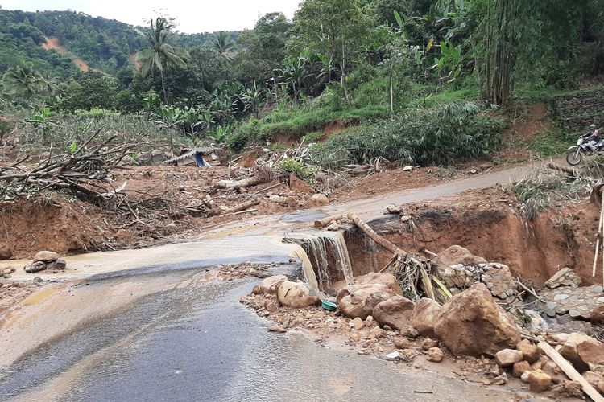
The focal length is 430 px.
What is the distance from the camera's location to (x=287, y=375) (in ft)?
12.1

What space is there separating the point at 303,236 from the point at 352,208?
3713 mm

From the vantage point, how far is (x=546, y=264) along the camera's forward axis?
8.99m

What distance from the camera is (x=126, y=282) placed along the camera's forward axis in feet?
21.8

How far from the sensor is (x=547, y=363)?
3369 mm

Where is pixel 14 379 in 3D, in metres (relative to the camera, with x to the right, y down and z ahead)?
(-2.66, 1.65, 4.00)

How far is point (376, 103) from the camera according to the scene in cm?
2347

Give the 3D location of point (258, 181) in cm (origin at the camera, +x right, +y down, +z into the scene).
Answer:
(-153, -70, 1533)

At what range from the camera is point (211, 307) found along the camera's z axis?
5406 mm

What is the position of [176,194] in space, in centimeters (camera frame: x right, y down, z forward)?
(-392, -21, 1353)

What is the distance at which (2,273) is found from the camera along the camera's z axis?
702 cm

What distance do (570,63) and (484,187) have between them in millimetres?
11681

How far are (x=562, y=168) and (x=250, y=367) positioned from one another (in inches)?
383

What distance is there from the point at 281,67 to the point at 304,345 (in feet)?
117

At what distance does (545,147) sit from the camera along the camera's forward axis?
53.1 ft

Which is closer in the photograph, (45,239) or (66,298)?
(66,298)

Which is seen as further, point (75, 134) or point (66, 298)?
point (75, 134)

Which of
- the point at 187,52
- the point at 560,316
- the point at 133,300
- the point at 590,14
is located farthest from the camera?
the point at 187,52

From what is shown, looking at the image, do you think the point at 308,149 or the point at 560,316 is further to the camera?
the point at 308,149

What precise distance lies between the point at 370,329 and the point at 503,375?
136 cm

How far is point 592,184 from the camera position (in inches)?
354

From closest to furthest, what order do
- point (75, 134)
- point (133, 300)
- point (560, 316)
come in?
point (133, 300), point (560, 316), point (75, 134)

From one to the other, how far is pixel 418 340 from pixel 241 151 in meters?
23.8
